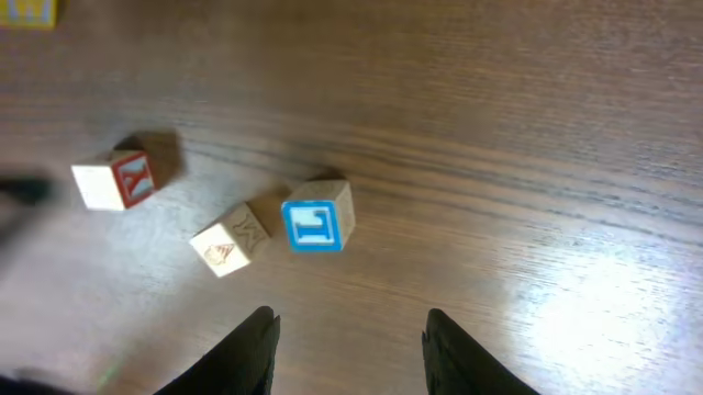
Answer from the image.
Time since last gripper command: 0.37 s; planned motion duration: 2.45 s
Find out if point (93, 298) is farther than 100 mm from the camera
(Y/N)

Y

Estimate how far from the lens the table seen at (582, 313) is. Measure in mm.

204 mm

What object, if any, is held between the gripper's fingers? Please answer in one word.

Nothing

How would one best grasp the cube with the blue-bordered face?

Grip it gently by opposite sides

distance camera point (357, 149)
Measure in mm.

200 mm

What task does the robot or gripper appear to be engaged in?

Picking up or arranging small blocks

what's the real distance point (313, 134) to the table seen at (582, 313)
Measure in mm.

186 mm

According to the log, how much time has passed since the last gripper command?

The last gripper command was issued 0.37 seconds ago.

